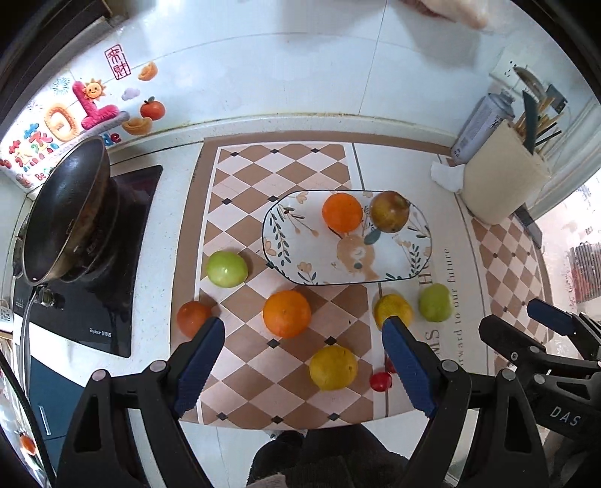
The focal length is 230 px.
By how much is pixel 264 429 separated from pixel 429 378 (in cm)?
31.2

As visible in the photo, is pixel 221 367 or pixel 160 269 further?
pixel 160 269

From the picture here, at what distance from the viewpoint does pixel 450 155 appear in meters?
0.467

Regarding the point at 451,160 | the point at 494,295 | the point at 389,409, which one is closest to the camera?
the point at 389,409

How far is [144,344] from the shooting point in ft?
0.982

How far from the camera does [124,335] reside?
0.974 feet

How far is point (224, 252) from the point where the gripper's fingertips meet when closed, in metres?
0.219

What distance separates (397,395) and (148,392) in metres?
0.352

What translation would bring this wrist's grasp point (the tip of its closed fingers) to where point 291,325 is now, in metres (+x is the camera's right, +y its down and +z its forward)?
(-0.014, 0.054, 0.150)

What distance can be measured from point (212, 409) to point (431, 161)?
66.2 cm

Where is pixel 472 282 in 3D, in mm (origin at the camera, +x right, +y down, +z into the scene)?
(329, 53, 353)

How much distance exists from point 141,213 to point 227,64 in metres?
0.332

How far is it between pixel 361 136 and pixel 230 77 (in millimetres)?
308

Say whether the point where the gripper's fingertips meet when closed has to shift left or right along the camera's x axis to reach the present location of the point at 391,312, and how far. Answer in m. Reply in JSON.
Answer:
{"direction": "right", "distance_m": 0.120}

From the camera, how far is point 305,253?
0.354 metres

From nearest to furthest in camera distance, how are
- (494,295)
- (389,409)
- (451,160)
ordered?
(389,409)
(494,295)
(451,160)

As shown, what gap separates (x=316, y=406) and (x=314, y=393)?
2.1 cm

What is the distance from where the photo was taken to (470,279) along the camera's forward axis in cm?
35.5

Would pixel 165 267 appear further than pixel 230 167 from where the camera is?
No

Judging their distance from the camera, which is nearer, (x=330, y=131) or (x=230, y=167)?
(x=230, y=167)

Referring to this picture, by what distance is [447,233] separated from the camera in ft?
1.267

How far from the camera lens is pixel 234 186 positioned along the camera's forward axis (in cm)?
40.4

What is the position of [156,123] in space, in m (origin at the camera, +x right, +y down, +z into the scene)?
(-0.329, -0.296, 0.379)

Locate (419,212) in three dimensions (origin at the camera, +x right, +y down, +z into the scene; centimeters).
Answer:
(20.7, -7.5, 36.4)

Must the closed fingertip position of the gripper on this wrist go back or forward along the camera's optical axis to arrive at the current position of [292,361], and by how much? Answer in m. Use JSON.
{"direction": "forward", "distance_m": 0.176}

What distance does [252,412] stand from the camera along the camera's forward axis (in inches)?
10.86

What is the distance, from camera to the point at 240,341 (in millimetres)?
313
